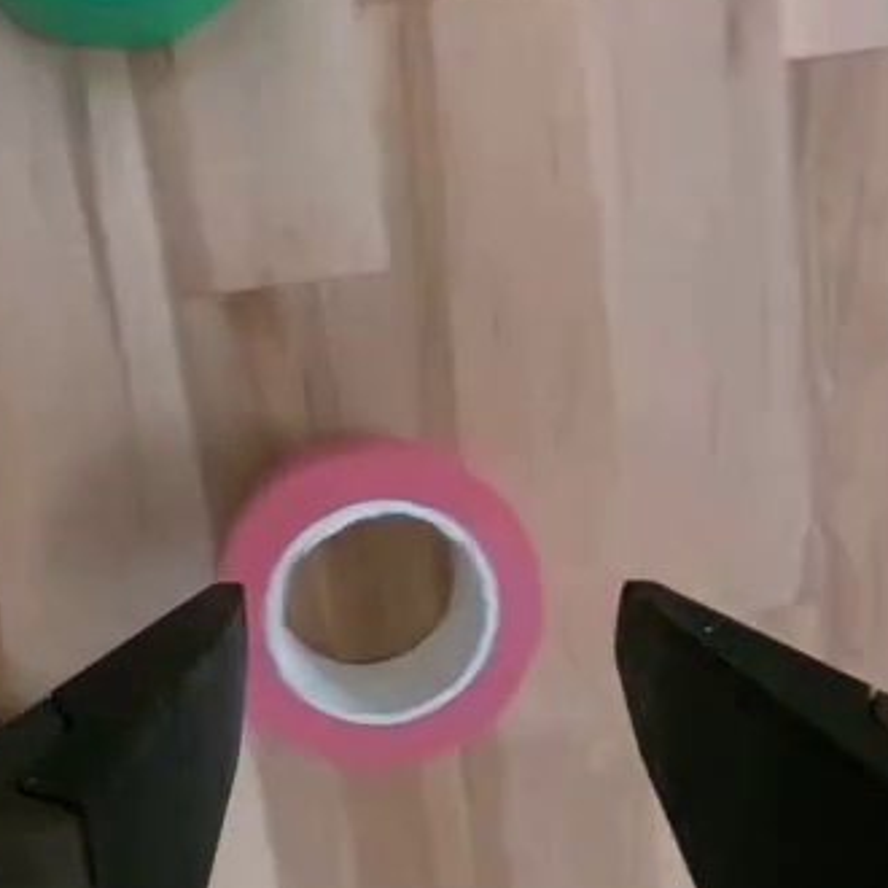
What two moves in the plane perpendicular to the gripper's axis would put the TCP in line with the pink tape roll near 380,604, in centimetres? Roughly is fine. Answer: left by 1 cm, then down by 4 cm
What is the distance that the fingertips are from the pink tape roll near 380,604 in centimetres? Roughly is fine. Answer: roughly 8 cm
